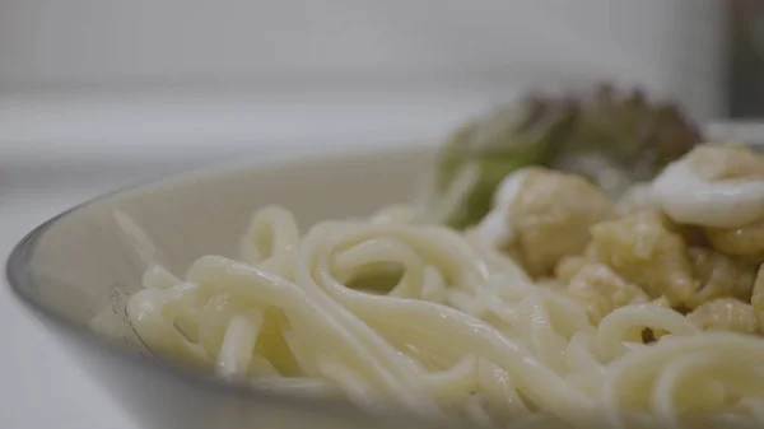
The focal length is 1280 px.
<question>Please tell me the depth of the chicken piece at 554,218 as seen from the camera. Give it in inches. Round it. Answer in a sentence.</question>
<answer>The distance from the camera to the chicken piece at 554,218 is 12 in.</answer>
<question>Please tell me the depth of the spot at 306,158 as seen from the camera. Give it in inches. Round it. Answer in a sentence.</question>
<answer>The distance from the camera to the spot at 306,158 is 15 in.</answer>
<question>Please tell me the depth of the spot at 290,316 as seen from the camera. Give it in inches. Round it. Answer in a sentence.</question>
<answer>The distance from the camera to the spot at 290,316 is 10 in.</answer>
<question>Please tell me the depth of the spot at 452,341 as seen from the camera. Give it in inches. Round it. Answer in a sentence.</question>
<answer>The distance from the camera to the spot at 452,341 is 10 in.</answer>
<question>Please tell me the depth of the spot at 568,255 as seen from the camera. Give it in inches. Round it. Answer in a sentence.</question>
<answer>The distance from the camera to the spot at 568,255 is 12 in.</answer>
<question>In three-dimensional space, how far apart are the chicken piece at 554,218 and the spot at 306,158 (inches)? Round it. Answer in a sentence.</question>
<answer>The distance of the chicken piece at 554,218 from the spot at 306,158 is about 3 in.</answer>
